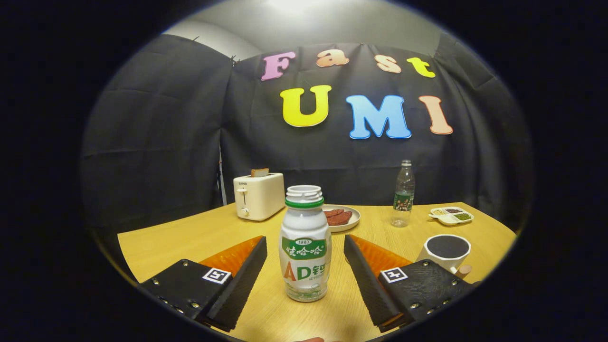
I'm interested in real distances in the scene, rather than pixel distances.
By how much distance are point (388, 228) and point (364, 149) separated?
1.587 ft

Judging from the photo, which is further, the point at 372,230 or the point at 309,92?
the point at 309,92

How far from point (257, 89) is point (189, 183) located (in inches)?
30.78

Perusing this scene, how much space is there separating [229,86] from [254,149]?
1.835ft

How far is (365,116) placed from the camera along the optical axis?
72.3 cm

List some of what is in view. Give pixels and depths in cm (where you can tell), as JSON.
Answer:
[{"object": "white cup", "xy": [446, 252]}, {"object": "small divided dish", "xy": [451, 215]}, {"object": "small white bottle", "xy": [304, 244], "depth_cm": 12.6}, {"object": "plate", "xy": [350, 223], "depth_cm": 38.6}, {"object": "clear plastic bottle", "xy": [403, 194]}, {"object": "white toaster", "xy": [259, 195], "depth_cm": 45.4}]

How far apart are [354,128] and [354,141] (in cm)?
7.6

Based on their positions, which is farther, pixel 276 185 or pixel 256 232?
pixel 276 185

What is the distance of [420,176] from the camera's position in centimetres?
66.8

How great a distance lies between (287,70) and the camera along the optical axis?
804mm

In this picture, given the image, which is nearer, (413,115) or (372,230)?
(372,230)

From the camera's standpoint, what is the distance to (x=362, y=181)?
0.74 metres

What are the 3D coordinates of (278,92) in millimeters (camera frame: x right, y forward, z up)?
(-180, 816, 593)

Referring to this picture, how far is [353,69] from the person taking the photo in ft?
2.36

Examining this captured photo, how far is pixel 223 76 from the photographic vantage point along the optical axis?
2.301 feet

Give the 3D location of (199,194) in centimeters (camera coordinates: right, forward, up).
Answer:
(-59.3, 70.3, -11.3)

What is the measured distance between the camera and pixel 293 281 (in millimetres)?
129

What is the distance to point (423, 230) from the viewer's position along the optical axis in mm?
321
